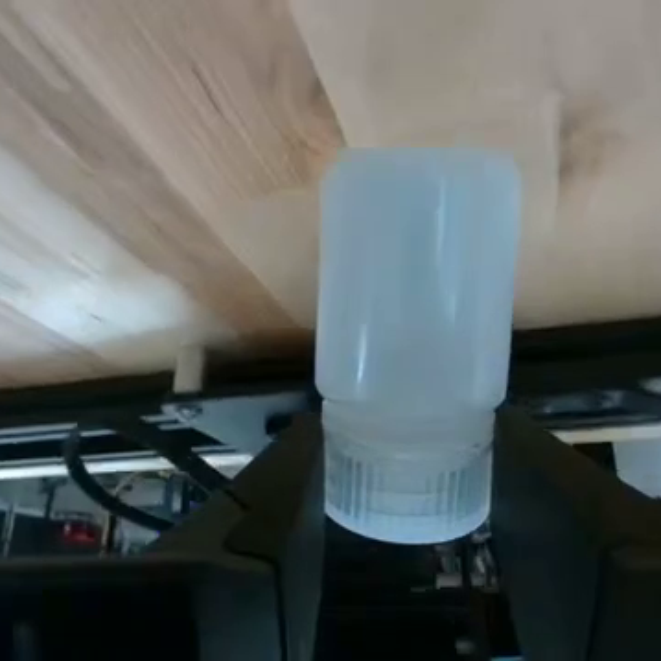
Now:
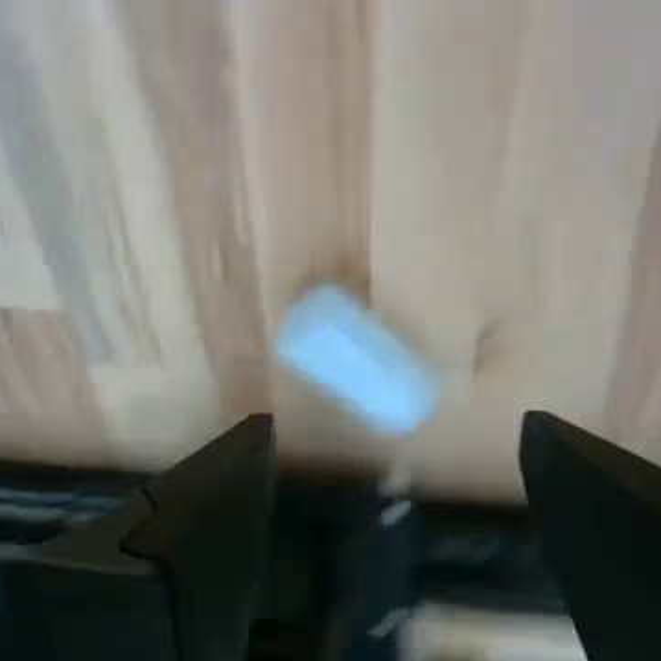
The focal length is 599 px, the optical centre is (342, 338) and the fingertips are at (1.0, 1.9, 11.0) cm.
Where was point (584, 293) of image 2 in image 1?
out of view
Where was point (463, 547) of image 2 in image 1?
[583, 402]
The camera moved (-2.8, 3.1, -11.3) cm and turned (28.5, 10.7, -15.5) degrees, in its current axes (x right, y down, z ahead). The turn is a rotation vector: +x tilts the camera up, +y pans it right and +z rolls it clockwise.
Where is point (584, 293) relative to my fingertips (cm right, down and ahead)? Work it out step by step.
In image 1: out of view, so can't triangulate
Estimated depth ≈ 23.0 cm
Right of the camera = (x - centre x) · depth / focal length = (584 - 342) · 23.0 / 599 = 9.3 cm
Down from the camera = (y - centre y) · depth / focal length = (293 - 338) · 23.0 / 599 = -1.7 cm
Offset = (right, down, depth) - fingertips = (9.3, -1.7, 23.0) - (1.0, 1.9, 11.0) = (8.3, -3.6, 12.0) cm
If I closed now, would that point be between the fingertips? no
